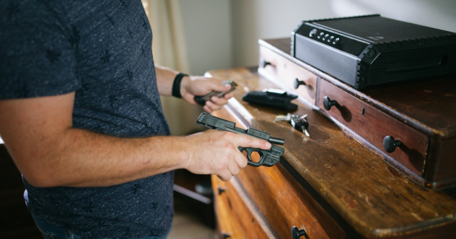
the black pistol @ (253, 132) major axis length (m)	0.17
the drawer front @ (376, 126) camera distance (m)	0.75
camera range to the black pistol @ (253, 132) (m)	0.75
